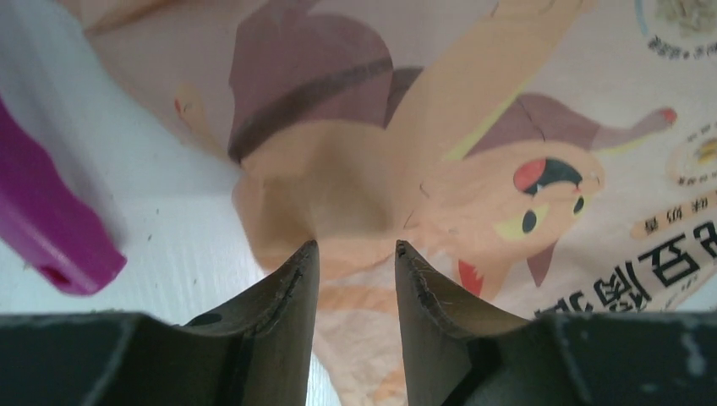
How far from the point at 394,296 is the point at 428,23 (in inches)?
4.78

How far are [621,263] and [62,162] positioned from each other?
0.860ft

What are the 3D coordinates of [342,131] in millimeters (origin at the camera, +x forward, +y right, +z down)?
(142, -7, -28)

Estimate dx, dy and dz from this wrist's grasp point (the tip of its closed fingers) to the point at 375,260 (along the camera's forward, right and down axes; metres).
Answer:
(0.017, 0.009, 0.008)

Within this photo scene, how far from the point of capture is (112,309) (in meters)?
0.172

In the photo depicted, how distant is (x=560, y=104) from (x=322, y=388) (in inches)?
7.20

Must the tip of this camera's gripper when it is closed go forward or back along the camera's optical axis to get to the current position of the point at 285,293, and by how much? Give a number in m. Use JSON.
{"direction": "back", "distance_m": 0.059}

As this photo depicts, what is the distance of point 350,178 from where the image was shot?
0.148m

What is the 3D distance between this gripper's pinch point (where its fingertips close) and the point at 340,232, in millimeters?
11

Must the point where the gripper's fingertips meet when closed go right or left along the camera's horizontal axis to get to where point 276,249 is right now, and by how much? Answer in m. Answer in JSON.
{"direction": "left", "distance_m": 0.034}

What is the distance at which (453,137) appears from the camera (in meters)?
0.148

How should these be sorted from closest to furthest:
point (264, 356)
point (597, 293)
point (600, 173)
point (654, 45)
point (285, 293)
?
point (264, 356) → point (285, 293) → point (654, 45) → point (600, 173) → point (597, 293)

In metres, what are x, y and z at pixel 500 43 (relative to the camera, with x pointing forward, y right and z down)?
(0.136, 0.053, -0.061)

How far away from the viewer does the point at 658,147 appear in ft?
0.528

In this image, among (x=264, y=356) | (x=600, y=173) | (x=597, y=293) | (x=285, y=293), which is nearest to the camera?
(x=264, y=356)

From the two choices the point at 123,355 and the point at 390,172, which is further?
the point at 390,172

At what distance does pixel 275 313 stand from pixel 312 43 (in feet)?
0.331

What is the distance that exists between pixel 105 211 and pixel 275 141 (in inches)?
3.31

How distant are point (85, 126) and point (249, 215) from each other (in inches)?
2.84

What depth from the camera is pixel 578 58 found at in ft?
0.459

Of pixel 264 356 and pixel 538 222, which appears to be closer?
pixel 264 356

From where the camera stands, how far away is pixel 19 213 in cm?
12.1

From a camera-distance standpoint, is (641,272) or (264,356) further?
(641,272)

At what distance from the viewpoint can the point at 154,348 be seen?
3.7 centimetres

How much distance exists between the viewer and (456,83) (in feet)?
0.461

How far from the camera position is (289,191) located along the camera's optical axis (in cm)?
14.5

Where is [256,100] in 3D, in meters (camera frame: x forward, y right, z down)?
(0.143, -0.041, -0.041)
